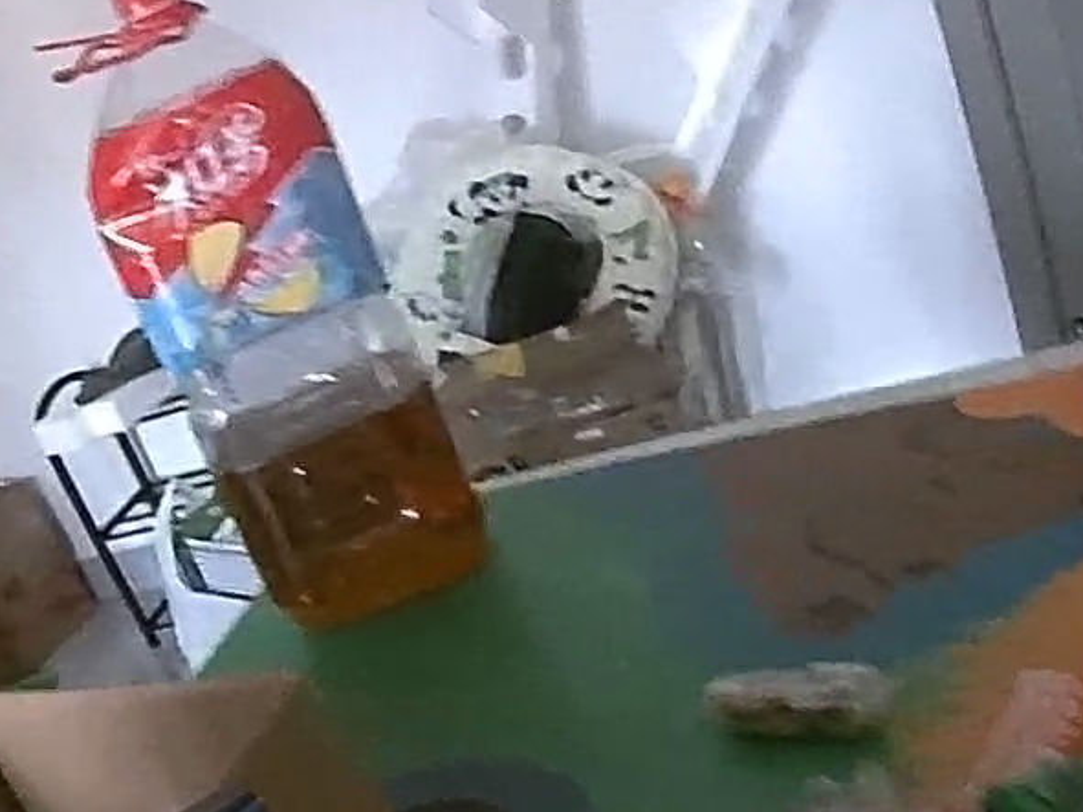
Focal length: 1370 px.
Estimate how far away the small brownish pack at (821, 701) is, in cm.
44.2
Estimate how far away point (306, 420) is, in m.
0.559
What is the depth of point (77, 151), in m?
2.175
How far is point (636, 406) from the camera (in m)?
1.887
